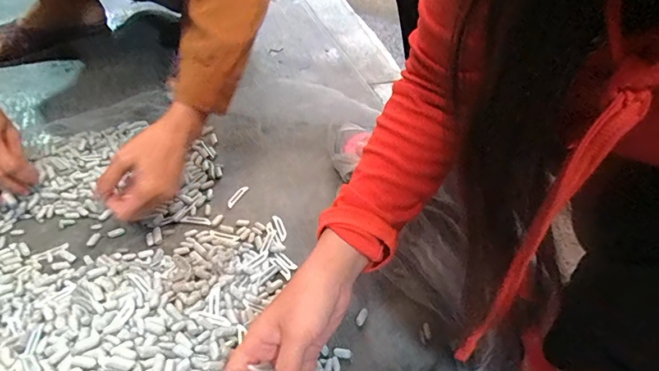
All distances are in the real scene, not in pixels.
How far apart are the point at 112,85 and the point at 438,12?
0.645 m

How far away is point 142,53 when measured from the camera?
0.806m

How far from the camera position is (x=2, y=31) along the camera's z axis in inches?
29.23

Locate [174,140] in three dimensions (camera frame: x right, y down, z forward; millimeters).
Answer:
(-176, -51, 471)

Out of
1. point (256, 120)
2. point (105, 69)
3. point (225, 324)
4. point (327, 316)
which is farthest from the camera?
point (105, 69)

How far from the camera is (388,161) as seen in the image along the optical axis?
1.187 ft

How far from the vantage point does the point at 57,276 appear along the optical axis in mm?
478

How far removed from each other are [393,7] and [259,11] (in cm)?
91.8

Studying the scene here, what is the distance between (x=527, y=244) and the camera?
0.760ft

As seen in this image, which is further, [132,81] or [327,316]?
[132,81]

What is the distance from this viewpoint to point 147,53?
2.637ft

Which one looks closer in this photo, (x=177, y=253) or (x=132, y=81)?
(x=177, y=253)

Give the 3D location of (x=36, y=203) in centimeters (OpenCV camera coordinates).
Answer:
(-38.0, 2.4, 53.7)

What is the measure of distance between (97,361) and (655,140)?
0.398 metres

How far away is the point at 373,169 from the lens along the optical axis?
365 mm

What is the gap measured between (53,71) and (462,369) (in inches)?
32.66

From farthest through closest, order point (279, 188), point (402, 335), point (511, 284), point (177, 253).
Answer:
point (279, 188) → point (177, 253) → point (402, 335) → point (511, 284)

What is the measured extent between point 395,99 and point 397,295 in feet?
0.771

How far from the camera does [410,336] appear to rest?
1.520ft

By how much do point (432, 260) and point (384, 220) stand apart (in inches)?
5.23

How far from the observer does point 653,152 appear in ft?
0.610

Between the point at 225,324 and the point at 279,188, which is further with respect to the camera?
the point at 279,188

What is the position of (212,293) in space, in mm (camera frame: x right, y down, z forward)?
(-121, 112, 430)
